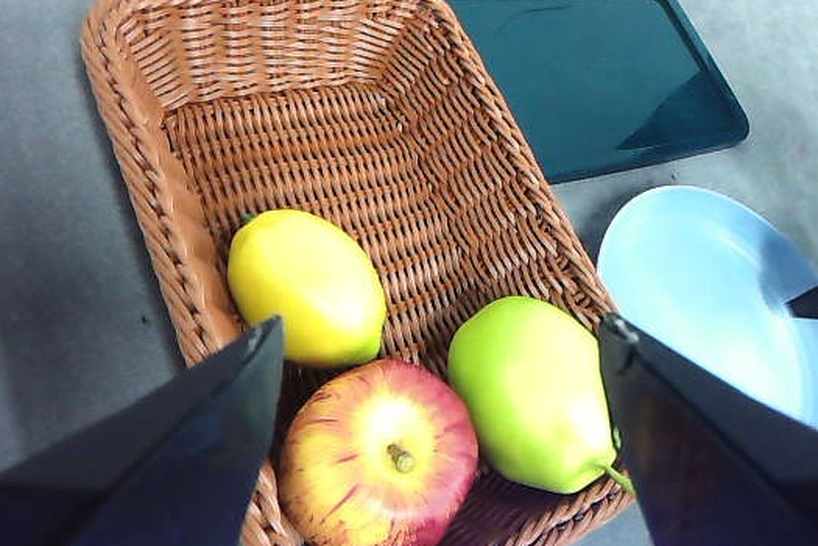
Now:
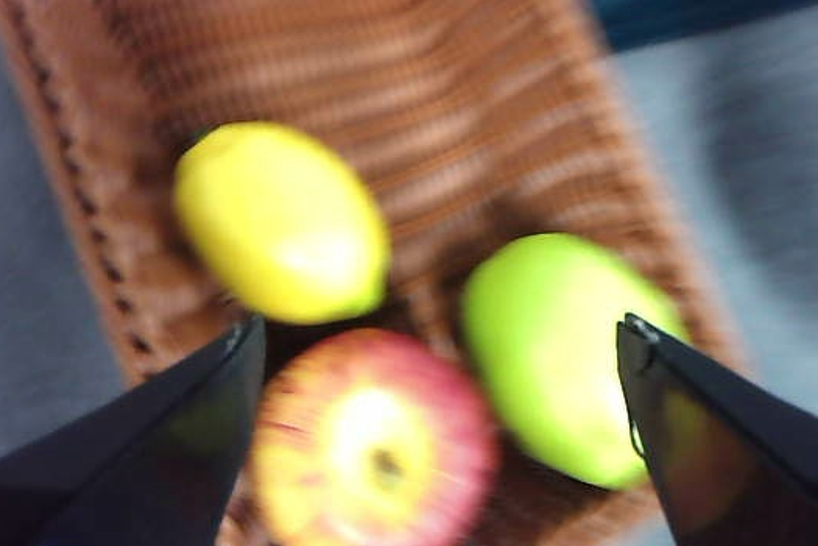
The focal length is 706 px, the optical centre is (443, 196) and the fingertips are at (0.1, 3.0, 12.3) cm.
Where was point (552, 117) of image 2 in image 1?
[515, 213]
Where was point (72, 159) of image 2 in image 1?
[164, 225]
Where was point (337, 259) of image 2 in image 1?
[353, 307]
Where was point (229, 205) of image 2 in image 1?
[274, 265]
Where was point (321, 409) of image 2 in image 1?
[353, 407]
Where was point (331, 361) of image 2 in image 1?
[358, 375]
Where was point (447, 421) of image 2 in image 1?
[450, 419]
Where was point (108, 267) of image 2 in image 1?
[188, 302]
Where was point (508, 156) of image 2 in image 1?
[478, 248]
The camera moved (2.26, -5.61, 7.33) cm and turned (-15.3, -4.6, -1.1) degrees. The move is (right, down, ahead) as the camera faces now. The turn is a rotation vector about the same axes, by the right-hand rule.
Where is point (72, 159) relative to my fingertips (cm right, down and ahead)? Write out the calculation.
Match in image 1: (164, 225)
Lens distortion: small
Corrected for the turn = (164, 225) rotated by (15.3, 4.6, 1.1) degrees = (223, 31)
Parallax in x = 223 − 72 = 151 px
Pixels from centre = 223 − 443 = -220 px
Depth = (focal length × move right − pixels from centre × move ahead) ÷ parallax = (706 × 2.26 − (-220) × 7.33) ÷ 151 = (1595.56 − (-1612.6)) ÷ 151 = 3208.16 ÷ 151 = 21.2 cm
Right of the camera = (x − centre x) × depth ÷ focal length = (72 − 443) × 21.2 ÷ 706 = -11.1 cm
Down from the camera = (y − centre y) × depth ÷ focal length = (159 − 196) × 21.2 ÷ 706 = -1.1 cm
From the fingertips = (right, down, depth) − fingertips = (-11.1, -1.1, 21.2) − (0.1, 3.0, 12.3) = (-11.2, -4.1, 8.9) cm
Between the fingers? no
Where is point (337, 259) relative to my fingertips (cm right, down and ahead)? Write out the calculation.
Match in image 1: (353, 307)
Lens distortion: small
Corrected for the turn = (353, 307) rotated by (15.3, 4.6, 1.1) degrees = (411, 116)
Parallax in y = 116 − 259 = -143 px
Pixels from centre = 116 − 196 = -80 px
Depth = (focal length × move down − pixels from centre × move ahead) ÷ parallax = (706 × (-5.61) − (-80) × 7.33) ÷ (-143) = (-3960.66 − (-586.4)) ÷ (-143) = -3374.26 ÷ (-143) = 23.6 cm
Right of the camera = (x − centre x) × depth ÷ focal length = (337 − 443) × 23.6 ÷ 706 = -3.5 cm
Down from the camera = (y − centre y) × depth ÷ focal length = (259 − 196) × 23.6 ÷ 706 = 2.1 cm
From the fingertips = (right, down, depth) − fingertips = (-3.5, 2.1, 23.6) − (0.1, 3.0, 12.3) = (-3.6, -0.9, 11.3) cm
Between the fingers? no
